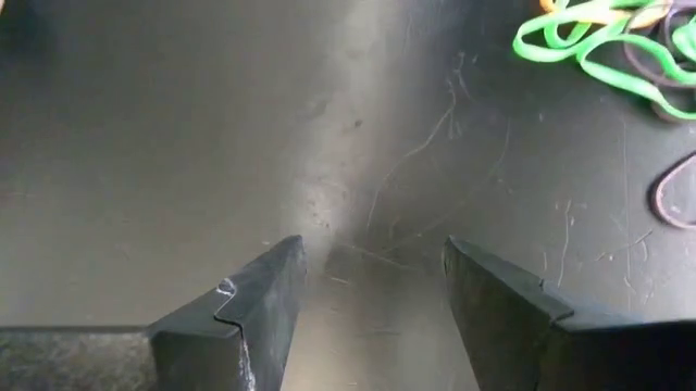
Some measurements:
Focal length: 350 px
Let me know the depth of the spot at pixel 138,181. Report lengths in m. -> 0.185 m
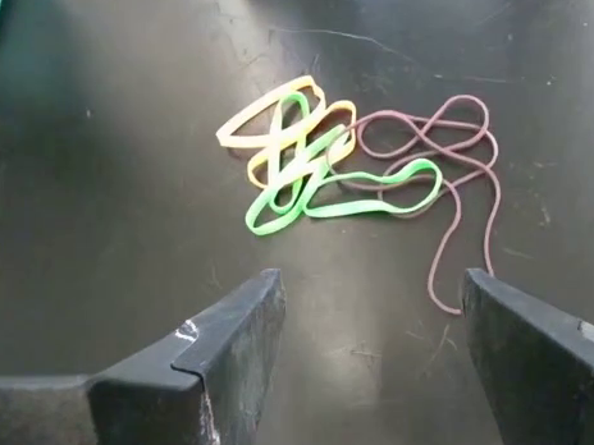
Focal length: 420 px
Let me know the depth of the spot at pixel 374,69. Report lengths in m. -> 0.258 m
